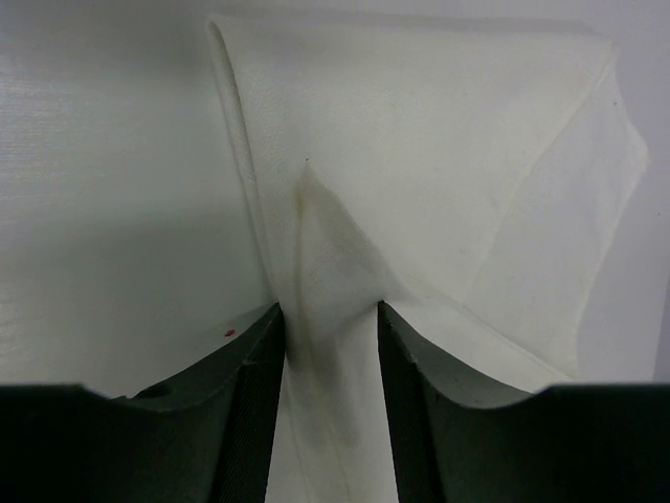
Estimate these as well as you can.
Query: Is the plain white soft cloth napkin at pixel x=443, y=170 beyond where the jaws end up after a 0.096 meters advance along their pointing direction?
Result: No
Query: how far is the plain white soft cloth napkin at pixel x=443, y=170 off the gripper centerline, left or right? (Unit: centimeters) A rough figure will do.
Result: Something like 5 centimeters right.
